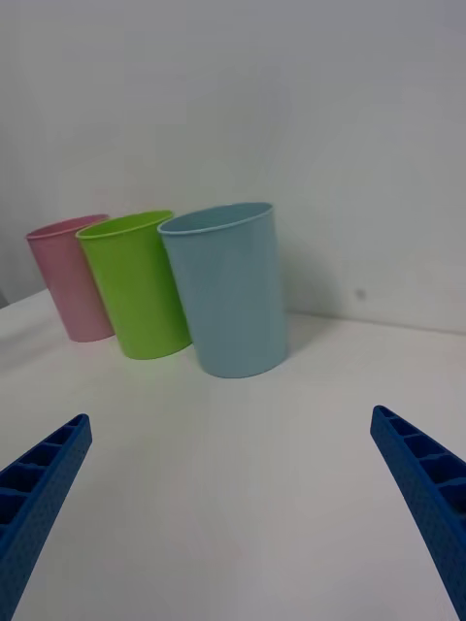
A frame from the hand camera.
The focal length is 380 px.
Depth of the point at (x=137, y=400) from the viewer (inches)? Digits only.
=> 21.4
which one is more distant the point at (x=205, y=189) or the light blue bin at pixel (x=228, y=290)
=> point at (x=205, y=189)
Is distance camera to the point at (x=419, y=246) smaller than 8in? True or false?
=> false
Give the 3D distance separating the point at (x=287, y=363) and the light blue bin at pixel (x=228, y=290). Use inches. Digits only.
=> 6.0
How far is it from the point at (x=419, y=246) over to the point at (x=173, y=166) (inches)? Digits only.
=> 16.8
